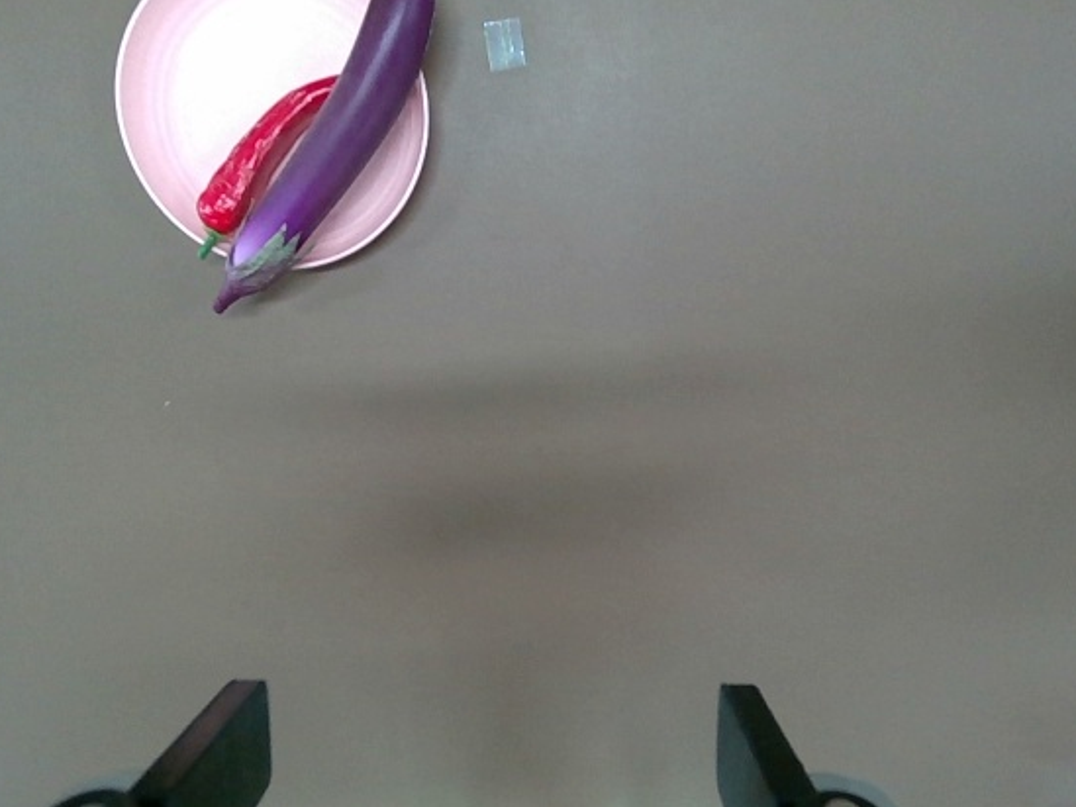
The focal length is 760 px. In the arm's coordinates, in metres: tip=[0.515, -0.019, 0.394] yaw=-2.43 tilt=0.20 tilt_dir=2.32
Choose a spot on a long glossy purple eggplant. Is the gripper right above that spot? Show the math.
Long glossy purple eggplant: at (367, 100)
Spot straight below the gripper: (526, 340)
Gap right in the image ≈ -0.090 m
Gap up in the image ≈ 0.159 m
Image right, in the arm's axes = (cos(yaw), sin(yaw)) = (cos(-2.43), sin(-2.43)) = (-0.757, -0.653)
Image up, in the arm's axes = (-sin(yaw), cos(yaw)) = (0.653, -0.757)
Move = gap right * image right + gap up * image up = -0.090 * (-0.757, -0.653) + 0.159 * (0.653, -0.757) = (0.172, -0.062) m
Goal = tip + move = (0.515, -0.019) + (0.172, -0.062) = (0.687, -0.081) m
Distance to move = sqrt(0.172^2 + (-0.062)^2) = 0.183 m
Lined up (within 0.02 m)? 0.183 >= 0.02, so no
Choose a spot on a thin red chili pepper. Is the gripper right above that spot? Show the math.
Thin red chili pepper: at (245, 173)
Spot straight below the gripper: (526, 340)
Gap right in the image ≈ -0.178 m
Gap up in the image ≈ 0.119 m
Image right, in the arm's axes = (cos(yaw), sin(yaw)) = (cos(-2.43), sin(-2.43)) = (-0.757, -0.653)
Image up, in the arm's axes = (-sin(yaw), cos(yaw)) = (0.653, -0.757)
Move = gap right * image right + gap up * image up = -0.178 * (-0.757, -0.653) + 0.119 * (0.653, -0.757) = (0.212, 0.026) m
Goal = tip + move = (0.515, -0.019) + (0.212, 0.026) = (0.727, 0.007) m
Distance to move = sqrt(0.212^2 + 0.026^2) = 0.214 m
Lined up (within 0.02 m)? 0.214 >= 0.02, so no
